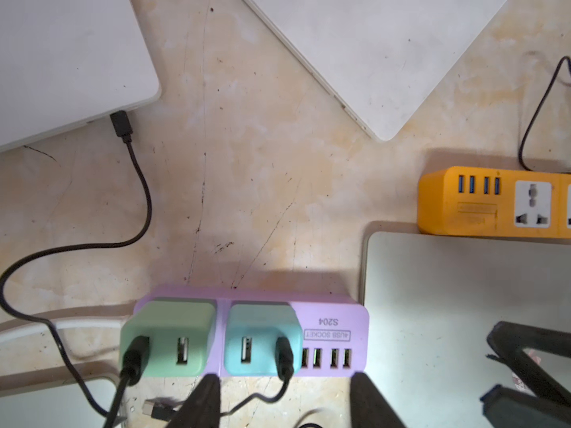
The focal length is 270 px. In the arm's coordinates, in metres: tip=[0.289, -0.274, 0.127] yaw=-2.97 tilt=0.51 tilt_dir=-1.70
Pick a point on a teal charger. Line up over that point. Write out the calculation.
Teal charger: pixel (261, 322)
Where the gripper would land: (268, 345)
Error right in the image: about -0.003 m
Error up in the image: about 0.011 m
Image right, in the arm's axes = (cos(yaw), sin(yaw)) = (cos(-2.97), sin(-2.97)) = (-0.985, -0.171)
Image up, in the arm's axes = (-sin(yaw), cos(yaw)) = (0.171, -0.985)
Move = error right * image right + error up * image up = -0.003 * (-0.985, -0.171) + 0.011 * (0.171, -0.985) = (0.005, -0.010) m
New position = tip + move = (0.289, -0.274) + (0.005, -0.010) = (0.294, -0.284) m
Length of the move = sqrt(0.005^2 + (-0.010)^2) = 0.011 m
Lined up already (within 0.02 m)? 0.011 < 0.02, so yes
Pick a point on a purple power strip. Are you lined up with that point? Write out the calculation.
Purple power strip: pixel (333, 317)
Where the gripper would land: (268, 345)
Error right in the image: about 0.051 m
Error up in the image: about -0.001 m
Image right, in the arm's axes = (cos(yaw), sin(yaw)) = (cos(-2.97), sin(-2.97)) = (-0.985, -0.171)
Image up, in the arm's axes = (-sin(yaw), cos(yaw)) = (0.171, -0.985)
Move = error right * image right + error up * image up = 0.051 * (-0.985, -0.171) + (-0.001) * (0.171, -0.985) = (-0.050, -0.008) m
New position = tip + move = (0.289, -0.274) + (-0.050, -0.008) = (0.239, -0.282) m
Length of the move = sqrt((-0.050)^2 + (-0.008)^2) = 0.051 m
Lined up (within 0.02 m)? 0.051 >= 0.02, so no
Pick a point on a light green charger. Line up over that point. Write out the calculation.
Light green charger: pixel (176, 322)
Where the gripper would land: (268, 345)
Error right in the image: about -0.045 m
Error up in the image: about 0.012 m
Image right, in the arm's axes = (cos(yaw), sin(yaw)) = (cos(-2.97), sin(-2.97)) = (-0.985, -0.171)
Image up, in the arm's axes = (-sin(yaw), cos(yaw)) = (0.171, -0.985)
Move = error right * image right + error up * image up = -0.045 * (-0.985, -0.171) + 0.012 * (0.171, -0.985) = (0.046, -0.004) m
New position = tip + move = (0.289, -0.274) + (0.046, -0.004) = (0.335, -0.278) m
Length of the move = sqrt(0.046^2 + (-0.004)^2) = 0.046 m
Lined up already (within 0.02 m)? 0.046 >= 0.02, so no
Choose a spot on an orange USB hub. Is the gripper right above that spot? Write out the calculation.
Orange USB hub: pixel (471, 201)
Where the gripper would land: (268, 345)
Error right in the image: about 0.159 m
Error up in the image: about 0.077 m
Image right, in the arm's axes = (cos(yaw), sin(yaw)) = (cos(-2.97), sin(-2.97)) = (-0.985, -0.171)
Image up, in the arm's axes = (-sin(yaw), cos(yaw)) = (0.171, -0.985)
Move = error right * image right + error up * image up = 0.159 * (-0.985, -0.171) + 0.077 * (0.171, -0.985) = (-0.143, -0.103) m
New position = tip + move = (0.289, -0.274) + (-0.143, -0.103) = (0.146, -0.377) m
Length of the move = sqrt((-0.143)^2 + (-0.103)^2) = 0.176 m
Lined up (within 0.02 m)? 0.176 >= 0.02, so no
